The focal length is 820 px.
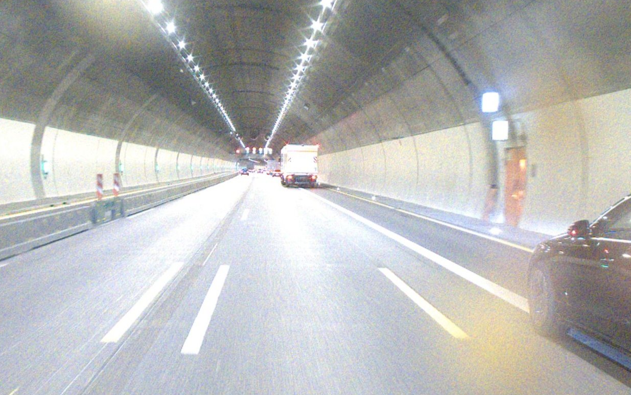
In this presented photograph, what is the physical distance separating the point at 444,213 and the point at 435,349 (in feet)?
74.2

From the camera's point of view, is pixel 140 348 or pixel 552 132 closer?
pixel 140 348

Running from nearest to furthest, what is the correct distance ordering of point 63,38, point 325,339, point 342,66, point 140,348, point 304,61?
point 140,348 < point 325,339 < point 63,38 < point 342,66 < point 304,61

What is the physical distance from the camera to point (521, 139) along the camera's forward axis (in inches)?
893

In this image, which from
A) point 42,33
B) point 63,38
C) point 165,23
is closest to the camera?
point 42,33

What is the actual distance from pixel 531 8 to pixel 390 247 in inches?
233

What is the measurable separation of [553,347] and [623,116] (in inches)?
401

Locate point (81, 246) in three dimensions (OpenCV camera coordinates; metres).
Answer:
(-4.56, 0.92, 15.97)

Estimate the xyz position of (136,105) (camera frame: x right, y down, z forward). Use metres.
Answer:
(-11.34, -5.53, 51.54)

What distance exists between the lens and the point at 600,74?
55.5 ft

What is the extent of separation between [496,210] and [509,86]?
425cm

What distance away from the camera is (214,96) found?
71.2m

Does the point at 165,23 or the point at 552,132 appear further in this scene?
the point at 165,23

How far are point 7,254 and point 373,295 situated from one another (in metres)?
6.59

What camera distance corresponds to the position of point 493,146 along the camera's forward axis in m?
25.5

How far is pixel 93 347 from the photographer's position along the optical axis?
705 cm

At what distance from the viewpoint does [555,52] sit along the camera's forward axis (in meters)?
18.3

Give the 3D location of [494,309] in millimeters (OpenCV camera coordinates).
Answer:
(2037, 1213, 9545)

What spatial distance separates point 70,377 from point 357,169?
57154 mm

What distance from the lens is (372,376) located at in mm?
6381

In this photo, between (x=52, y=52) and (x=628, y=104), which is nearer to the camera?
(x=628, y=104)

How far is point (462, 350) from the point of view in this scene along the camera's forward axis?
728cm

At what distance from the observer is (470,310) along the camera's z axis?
9.46 m
